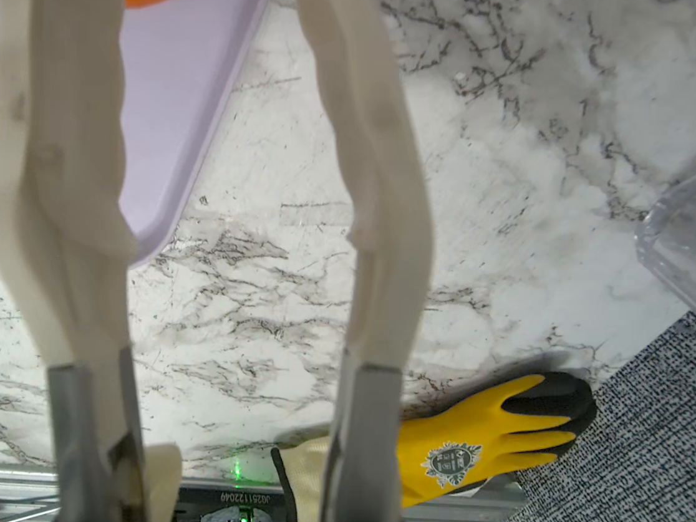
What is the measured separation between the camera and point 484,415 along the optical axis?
1.095 feet

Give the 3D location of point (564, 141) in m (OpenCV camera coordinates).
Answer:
(0.099, -0.055, 0.238)

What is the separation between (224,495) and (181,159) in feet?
0.93

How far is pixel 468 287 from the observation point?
0.28 metres

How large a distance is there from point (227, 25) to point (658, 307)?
33.9 cm

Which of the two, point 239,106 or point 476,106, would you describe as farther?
point 476,106

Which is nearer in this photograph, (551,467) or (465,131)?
(465,131)

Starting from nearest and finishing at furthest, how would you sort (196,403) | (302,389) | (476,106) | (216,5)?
(216,5) → (476,106) → (196,403) → (302,389)

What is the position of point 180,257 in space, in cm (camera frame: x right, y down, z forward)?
(-8.6, -0.1, 20.0)

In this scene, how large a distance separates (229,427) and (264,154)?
199mm

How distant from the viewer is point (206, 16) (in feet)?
0.46

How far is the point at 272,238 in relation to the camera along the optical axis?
212mm

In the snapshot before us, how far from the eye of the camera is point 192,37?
0.466 feet

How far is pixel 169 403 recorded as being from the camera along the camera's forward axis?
10.28 inches

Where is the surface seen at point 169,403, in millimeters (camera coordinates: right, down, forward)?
(-118, 89, 261)

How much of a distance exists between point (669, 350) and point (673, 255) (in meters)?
0.20

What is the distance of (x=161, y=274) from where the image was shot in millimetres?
201

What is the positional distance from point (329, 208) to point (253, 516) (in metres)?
0.27

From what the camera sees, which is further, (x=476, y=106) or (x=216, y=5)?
(x=476, y=106)

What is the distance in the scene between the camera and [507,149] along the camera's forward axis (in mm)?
230

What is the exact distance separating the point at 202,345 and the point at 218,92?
146 mm

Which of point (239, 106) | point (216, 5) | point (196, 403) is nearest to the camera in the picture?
point (216, 5)

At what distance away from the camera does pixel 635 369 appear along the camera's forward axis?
46.3 centimetres
